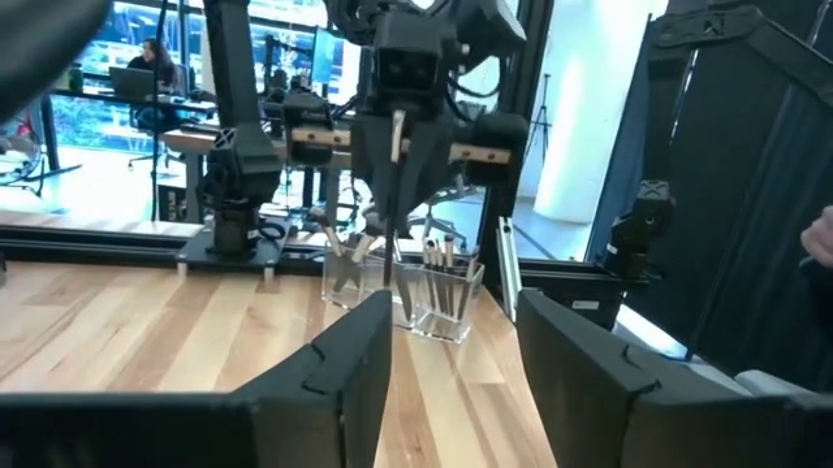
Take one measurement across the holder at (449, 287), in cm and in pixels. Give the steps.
Actual span ~ 8.2 cm
Edge pixels: (444, 340), (450, 269)
Apparent span = sqrt((450 - 444)**2 + (340 - 269)**2) = 71 px
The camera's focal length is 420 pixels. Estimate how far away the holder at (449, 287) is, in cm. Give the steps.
Distance from the camera = focal length * actual span / apparent span = 420 * 8.2 / 71 = 48.5 cm
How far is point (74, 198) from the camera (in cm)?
329.4
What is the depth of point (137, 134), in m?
3.748
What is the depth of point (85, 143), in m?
3.673
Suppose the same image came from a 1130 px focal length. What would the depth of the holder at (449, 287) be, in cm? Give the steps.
Distance from the camera = focal length * actual span / apparent span = 1130 * 8.2 / 71 = 130.5 cm
